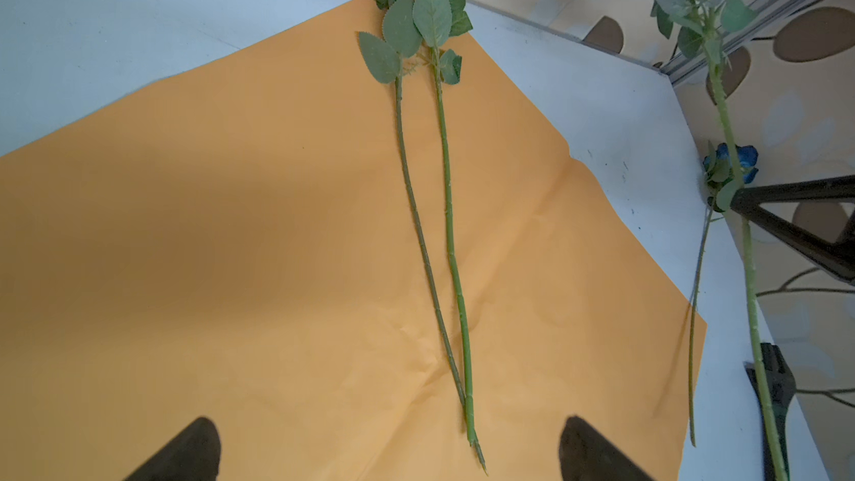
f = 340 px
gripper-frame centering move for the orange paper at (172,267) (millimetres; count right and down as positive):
(-139, 25)
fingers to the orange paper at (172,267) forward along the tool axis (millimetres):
132
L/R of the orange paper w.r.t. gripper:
left
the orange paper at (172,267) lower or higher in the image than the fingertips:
higher
